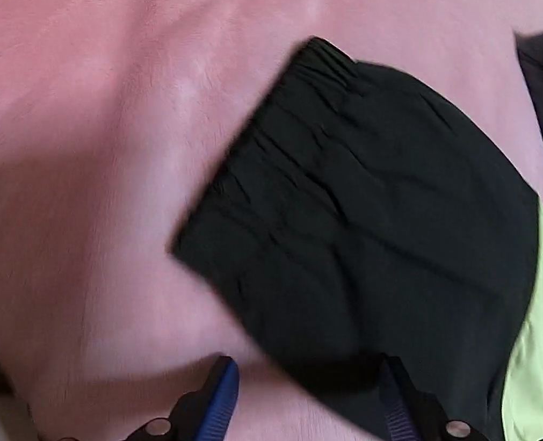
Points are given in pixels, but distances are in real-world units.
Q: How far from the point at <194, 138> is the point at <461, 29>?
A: The distance is about 20.3cm.
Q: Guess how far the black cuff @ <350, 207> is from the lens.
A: It's 12.9cm away.
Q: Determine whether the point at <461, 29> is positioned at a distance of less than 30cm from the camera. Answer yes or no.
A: yes
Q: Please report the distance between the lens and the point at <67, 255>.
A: It's 9.7cm away.
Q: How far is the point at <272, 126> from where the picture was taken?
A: Its depth is about 12.6cm.
